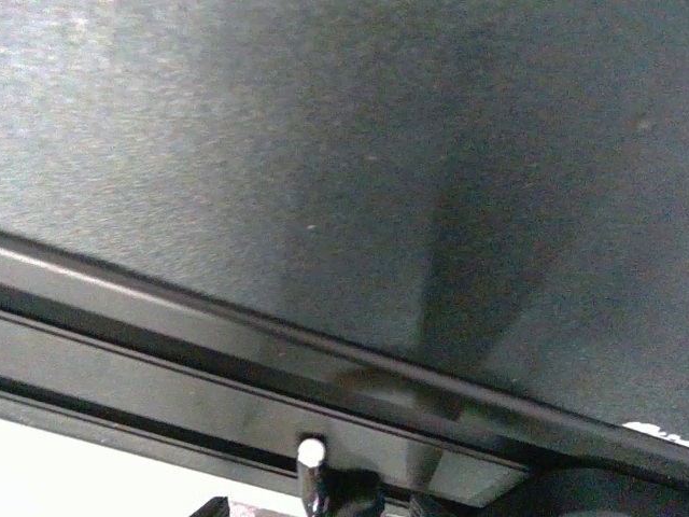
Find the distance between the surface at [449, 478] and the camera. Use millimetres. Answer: 107 mm
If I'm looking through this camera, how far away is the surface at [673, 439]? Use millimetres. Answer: 94 mm
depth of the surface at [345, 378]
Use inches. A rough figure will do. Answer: 3 in
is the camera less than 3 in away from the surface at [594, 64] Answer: yes
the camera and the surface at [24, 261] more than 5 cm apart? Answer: yes
